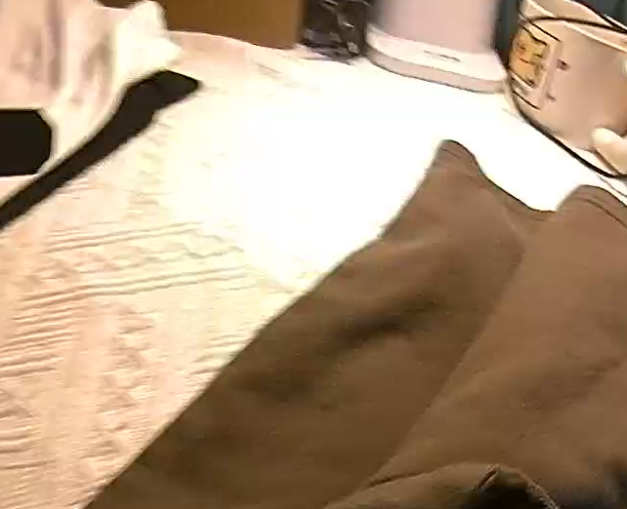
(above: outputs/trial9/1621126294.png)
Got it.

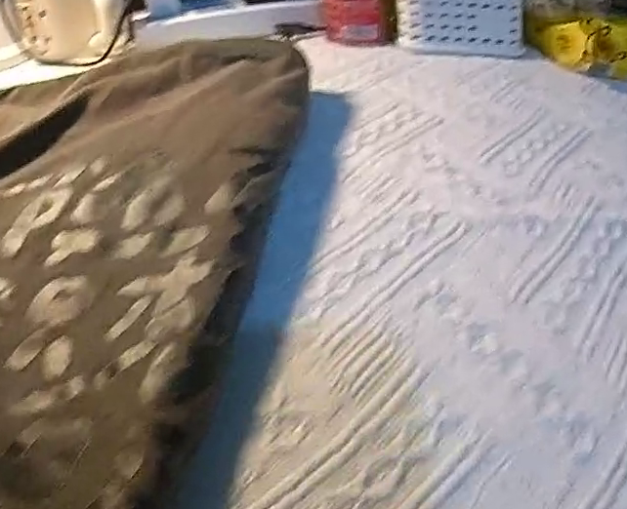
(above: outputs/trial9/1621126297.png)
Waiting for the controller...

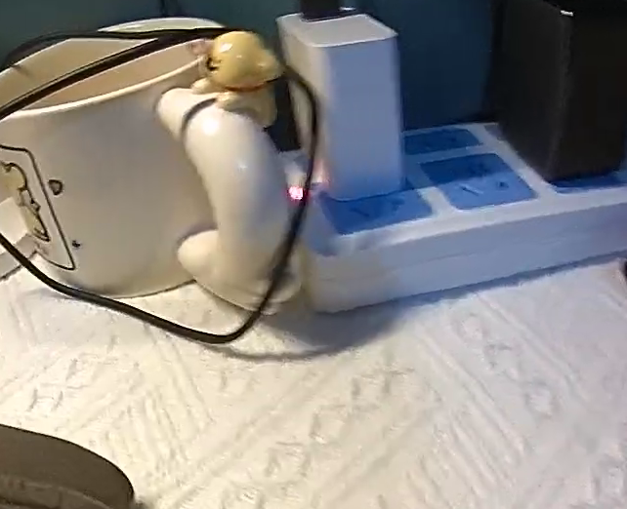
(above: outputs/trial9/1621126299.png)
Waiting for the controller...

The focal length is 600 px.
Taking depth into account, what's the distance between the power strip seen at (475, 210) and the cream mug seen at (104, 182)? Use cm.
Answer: 12.3cm
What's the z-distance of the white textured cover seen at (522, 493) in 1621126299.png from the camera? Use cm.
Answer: 14.4cm
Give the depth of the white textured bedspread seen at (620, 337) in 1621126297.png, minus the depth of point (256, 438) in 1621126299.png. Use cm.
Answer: 4.2cm
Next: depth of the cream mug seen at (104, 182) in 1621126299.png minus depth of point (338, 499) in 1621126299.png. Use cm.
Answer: 4.2cm
